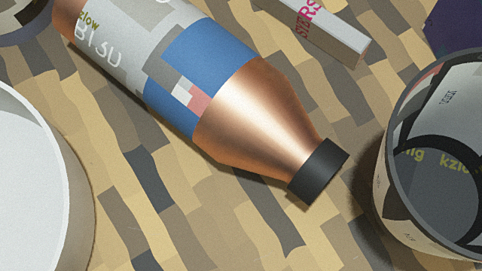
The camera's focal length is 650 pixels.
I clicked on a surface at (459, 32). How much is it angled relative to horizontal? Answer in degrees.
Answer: 90 degrees
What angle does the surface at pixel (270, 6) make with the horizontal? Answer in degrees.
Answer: 90 degrees
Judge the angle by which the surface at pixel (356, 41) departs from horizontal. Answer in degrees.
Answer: 0 degrees
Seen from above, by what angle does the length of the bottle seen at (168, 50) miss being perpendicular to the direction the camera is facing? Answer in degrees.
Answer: 40 degrees
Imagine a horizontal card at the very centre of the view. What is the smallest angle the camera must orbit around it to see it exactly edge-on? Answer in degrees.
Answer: 75 degrees
